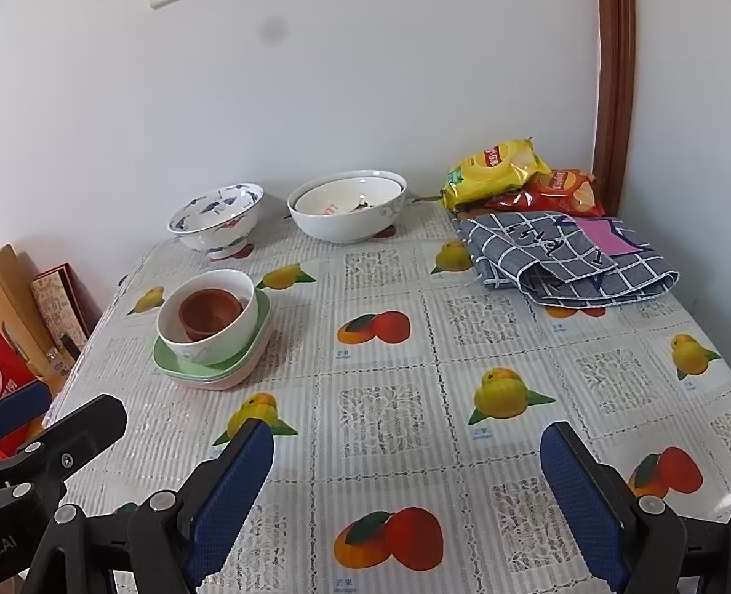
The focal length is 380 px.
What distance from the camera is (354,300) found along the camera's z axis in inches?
18.87

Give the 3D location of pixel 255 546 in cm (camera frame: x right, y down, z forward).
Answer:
(-9.4, 19.6, 24.7)

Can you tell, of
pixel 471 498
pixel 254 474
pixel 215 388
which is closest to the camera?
pixel 254 474

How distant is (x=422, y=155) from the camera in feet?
2.228

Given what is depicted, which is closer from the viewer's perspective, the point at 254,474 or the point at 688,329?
the point at 254,474

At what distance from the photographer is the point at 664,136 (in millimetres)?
470

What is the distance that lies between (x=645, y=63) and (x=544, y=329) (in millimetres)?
568

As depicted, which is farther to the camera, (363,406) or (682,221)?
(682,221)

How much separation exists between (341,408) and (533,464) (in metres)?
0.183

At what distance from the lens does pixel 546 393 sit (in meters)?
0.325

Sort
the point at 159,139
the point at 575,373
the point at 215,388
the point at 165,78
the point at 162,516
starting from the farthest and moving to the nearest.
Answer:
the point at 159,139 > the point at 165,78 > the point at 215,388 > the point at 575,373 > the point at 162,516

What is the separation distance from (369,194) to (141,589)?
66.4cm

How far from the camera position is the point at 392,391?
359 millimetres

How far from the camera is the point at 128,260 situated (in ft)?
2.530

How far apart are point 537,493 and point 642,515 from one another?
9.07 inches

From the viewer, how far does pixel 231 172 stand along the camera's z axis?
68.3cm

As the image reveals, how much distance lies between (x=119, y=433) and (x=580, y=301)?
45.4cm

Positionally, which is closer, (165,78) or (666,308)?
(666,308)

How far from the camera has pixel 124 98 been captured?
570 mm

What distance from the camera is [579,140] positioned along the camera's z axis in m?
0.650

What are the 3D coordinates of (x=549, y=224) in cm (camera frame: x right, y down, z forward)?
(25.5, -10.6, 48.3)

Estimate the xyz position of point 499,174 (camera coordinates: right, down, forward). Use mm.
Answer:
(208, -199, 557)

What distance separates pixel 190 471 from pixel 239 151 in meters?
0.568
